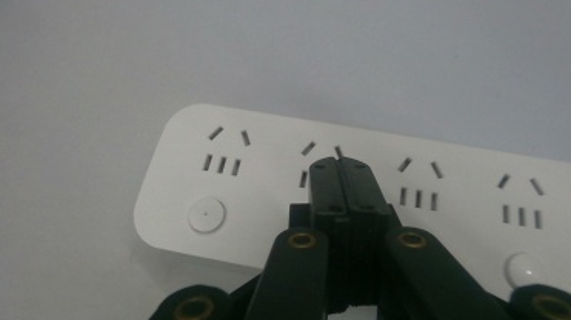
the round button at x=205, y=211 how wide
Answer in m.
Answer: 0.014m
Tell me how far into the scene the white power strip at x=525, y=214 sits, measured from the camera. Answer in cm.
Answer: 13.5cm
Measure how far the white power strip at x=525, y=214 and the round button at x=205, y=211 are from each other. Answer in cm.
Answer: 12.9cm
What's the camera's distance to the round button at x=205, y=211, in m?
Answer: 0.134m
